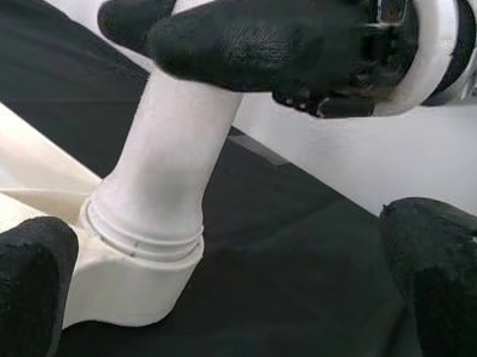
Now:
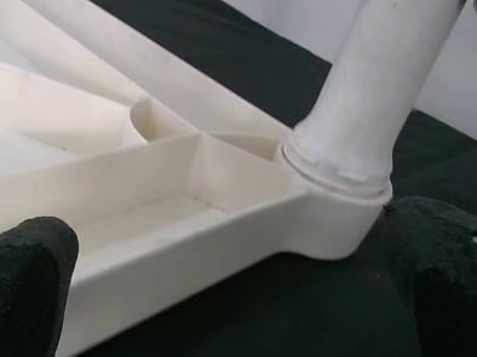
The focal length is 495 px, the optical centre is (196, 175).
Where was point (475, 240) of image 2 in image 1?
on the gripper
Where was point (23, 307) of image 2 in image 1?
on the gripper
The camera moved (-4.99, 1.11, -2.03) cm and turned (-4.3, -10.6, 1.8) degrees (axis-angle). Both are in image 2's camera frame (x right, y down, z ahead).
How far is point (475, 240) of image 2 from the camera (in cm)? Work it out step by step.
Same point in image 1: it moves with the camera, so can't triangulate
Depth ≈ 7.5 cm
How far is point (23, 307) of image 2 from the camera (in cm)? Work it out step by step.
Same point in image 1: it moves with the camera, so can't triangulate
Depth ≈ 7.3 cm
